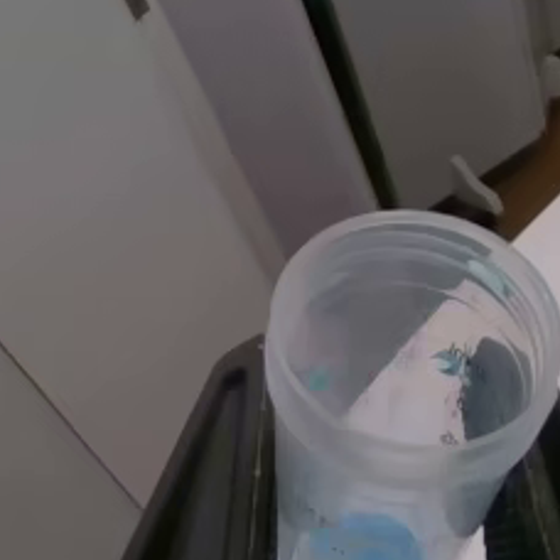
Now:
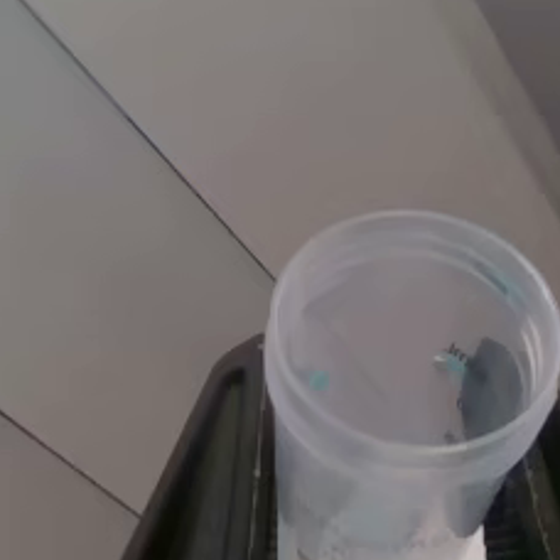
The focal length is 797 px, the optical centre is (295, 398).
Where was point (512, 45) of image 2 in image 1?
[234, 142]
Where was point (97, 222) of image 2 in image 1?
out of view
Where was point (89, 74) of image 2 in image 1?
out of view
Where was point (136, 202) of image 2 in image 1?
out of view
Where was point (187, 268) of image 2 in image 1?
out of view
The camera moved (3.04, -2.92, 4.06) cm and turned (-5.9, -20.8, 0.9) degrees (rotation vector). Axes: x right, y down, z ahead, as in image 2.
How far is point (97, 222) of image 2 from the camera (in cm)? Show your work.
Same point in image 1: out of view, so can't triangulate
Depth by eye ≈ 100.3 cm
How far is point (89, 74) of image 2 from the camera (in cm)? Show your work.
Same point in image 1: out of view, so can't triangulate
Depth by eye ≈ 92.7 cm
